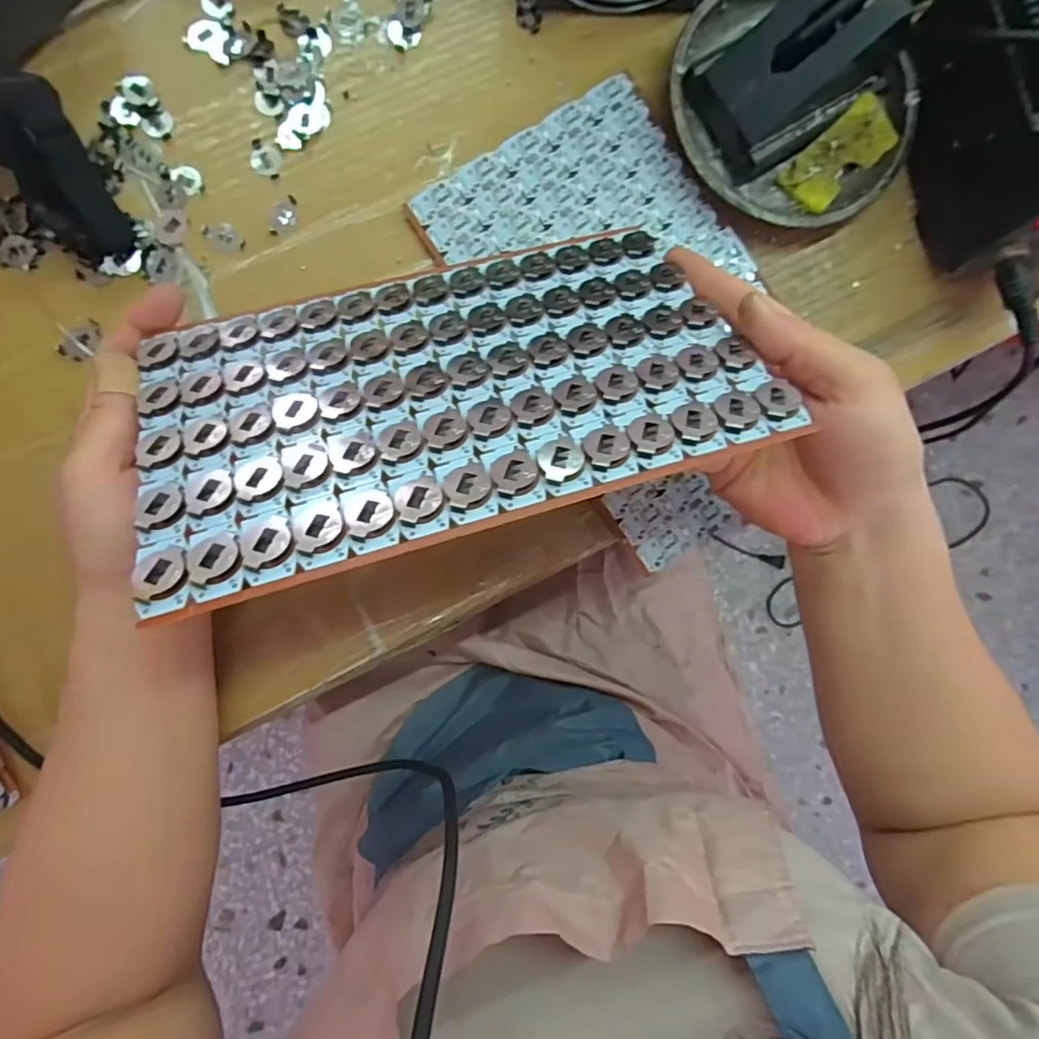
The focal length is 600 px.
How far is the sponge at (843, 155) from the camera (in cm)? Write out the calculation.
Endpoints: (793, 201), (886, 109)
Real span ≈ 7.6 cm
Span in the image = √((886 − 793)² + (201 − 109)²) = 131 px
Depth = focal length × real span / span in the image = 600 × 7.6 / 131 = 34.8 cm
